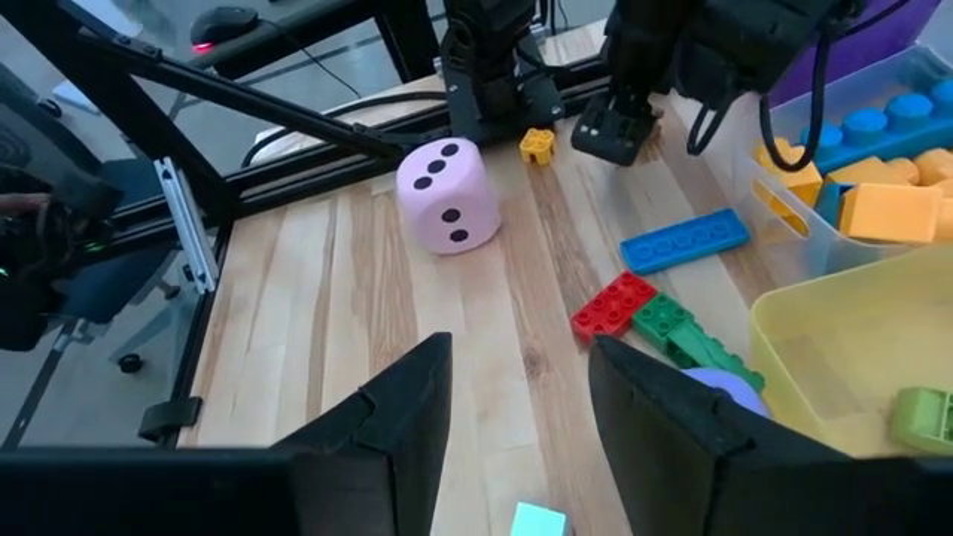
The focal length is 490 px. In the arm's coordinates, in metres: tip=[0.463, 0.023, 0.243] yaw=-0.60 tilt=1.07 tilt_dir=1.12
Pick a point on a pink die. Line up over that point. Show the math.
Pink die: pixel (448, 200)
Going straight down, the gripper lands: below the image
Gap right in the image ≈ -0.085 m
Gap up in the image ≈ 0.258 m
Image right, in the arm's axes = (cos(yaw), sin(yaw)) = (cos(-0.60), sin(-0.60)) = (0.825, -0.565)
Image up, in the arm's axes = (-sin(yaw), cos(yaw)) = (0.565, 0.825)
Move = gap right × image right + gap up × image up = -0.085 × (0.825, -0.565) + 0.258 × (0.565, 0.825) = (0.076, 0.261) m
Target = tip + move = (0.463, 0.023) + (0.076, 0.261) = (0.539, 0.284) m
Length of the move = √(0.076² + 0.261²) = 0.272 m
Lined up already (within 0.02 m)? 0.272 ≥ 0.02, so no
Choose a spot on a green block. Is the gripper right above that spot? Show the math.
Green block: pixel (920, 423)
Going straight down, the gripper lands: below the image
Gap right in the image ≈ 0.187 m
Gap up in the image ≈ 0.051 m
Image right, in the arm's axes = (cos(yaw), sin(yaw)) = (cos(-0.60), sin(-0.60)) = (0.825, -0.565)
Image up, in the arm's axes = (-sin(yaw), cos(yaw)) = (0.565, 0.825)
Move = gap right × image right + gap up × image up = 0.187 × (0.825, -0.565) + 0.051 × (0.565, 0.825) = (0.183, -0.064) m
Target = tip + move = (0.463, 0.023) + (0.183, -0.064) = (0.646, -0.041) m
Length of the move = √(0.183² + (-0.064)²) = 0.194 m
Lined up (within 0.02 m)? 0.194 ≥ 0.02, so no
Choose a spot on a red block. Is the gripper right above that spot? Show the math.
Red block: pixel (603, 319)
Going straight down, the gripper lands: below the image
Gap right in the image ≈ 0.025 m
Gap up in the image ≈ 0.151 m
Image right, in the arm's axes = (cos(yaw), sin(yaw)) = (cos(-0.60), sin(-0.60)) = (0.825, -0.565)
Image up, in the arm's axes = (-sin(yaw), cos(yaw)) = (0.565, 0.825)
Move = gap right × image right + gap up × image up = 0.025 × (0.825, -0.565) + 0.151 × (0.565, 0.825) = (0.106, 0.110) m
Target = tip + move = (0.463, 0.023) + (0.106, 0.110) = (0.569, 0.133) m
Length of the move = √(0.106² + 0.110²) = 0.153 m
Lined up (within 0.02 m)? 0.153 ≥ 0.02, so no
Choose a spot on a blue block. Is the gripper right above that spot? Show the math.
Blue block: pixel (700, 237)
Going straight down, the gripper lands: below the image
Gap right in the image ≈ 0.114 m
Gap up in the image ≈ 0.220 m
Image right, in the arm's axes = (cos(yaw), sin(yaw)) = (cos(-0.60), sin(-0.60)) = (0.825, -0.565)
Image up, in the arm's axes = (-sin(yaw), cos(yaw)) = (0.565, 0.825)
Move = gap right × image right + gap up × image up = 0.114 × (0.825, -0.565) + 0.220 × (0.565, 0.825) = (0.218, 0.117) m
Target = tip + move = (0.463, 0.023) + (0.218, 0.117) = (0.681, 0.140) m
Length of the move = √(0.218² + 0.117²) = 0.247 m
Lined up (within 0.02 m)? 0.247 ≥ 0.02, so no
